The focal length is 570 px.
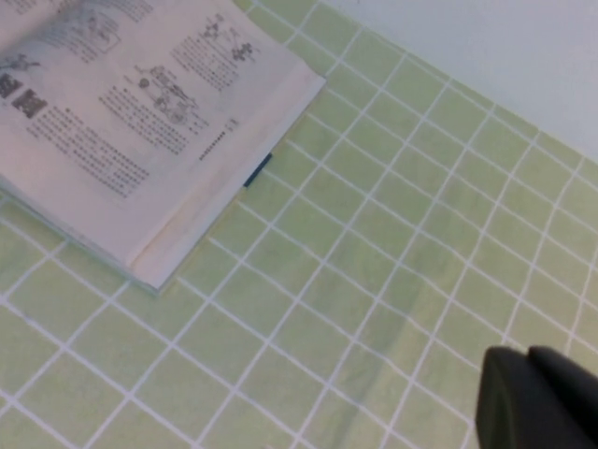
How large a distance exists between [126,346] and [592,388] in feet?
1.003

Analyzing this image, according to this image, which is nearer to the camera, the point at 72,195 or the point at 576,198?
the point at 72,195

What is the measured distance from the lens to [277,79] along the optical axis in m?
0.498

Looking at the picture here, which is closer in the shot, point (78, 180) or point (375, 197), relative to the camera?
point (78, 180)

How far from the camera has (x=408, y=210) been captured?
480 millimetres

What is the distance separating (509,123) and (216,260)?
34.0 cm

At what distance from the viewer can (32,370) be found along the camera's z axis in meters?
0.333

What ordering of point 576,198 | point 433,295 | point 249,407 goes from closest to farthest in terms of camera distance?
point 249,407 < point 433,295 < point 576,198

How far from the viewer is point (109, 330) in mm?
358

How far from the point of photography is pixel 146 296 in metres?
0.375

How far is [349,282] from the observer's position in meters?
0.427

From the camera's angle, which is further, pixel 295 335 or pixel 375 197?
pixel 375 197

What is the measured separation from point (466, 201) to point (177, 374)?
0.293 m

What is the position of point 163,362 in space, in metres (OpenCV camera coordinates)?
(-0.085, 0.079, 0.357)

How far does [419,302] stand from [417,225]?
2.78 inches

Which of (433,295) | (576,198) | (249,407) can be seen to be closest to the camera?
(249,407)

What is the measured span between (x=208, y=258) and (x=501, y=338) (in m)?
0.233

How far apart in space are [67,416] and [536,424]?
30.2cm

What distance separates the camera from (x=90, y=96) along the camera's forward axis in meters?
0.405

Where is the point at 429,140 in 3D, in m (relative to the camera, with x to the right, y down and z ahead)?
(0.122, -0.089, 0.526)

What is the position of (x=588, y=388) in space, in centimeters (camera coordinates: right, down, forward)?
(4.9, 2.6, 9.6)

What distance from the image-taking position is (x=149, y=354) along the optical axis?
35.7 cm

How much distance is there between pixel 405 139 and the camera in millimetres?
518
